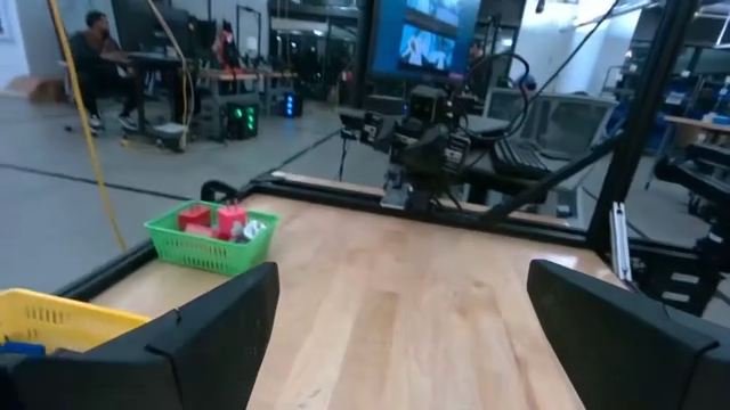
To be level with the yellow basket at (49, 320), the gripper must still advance 7.3 in.
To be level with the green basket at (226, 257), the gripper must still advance 13.6 in.
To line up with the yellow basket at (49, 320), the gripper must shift left.
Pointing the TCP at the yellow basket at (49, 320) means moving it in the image down.
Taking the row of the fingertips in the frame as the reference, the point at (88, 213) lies above it.
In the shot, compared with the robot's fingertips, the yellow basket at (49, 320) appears lower.
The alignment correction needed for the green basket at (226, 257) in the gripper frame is 7.9 in to the left and 6.9 in down.
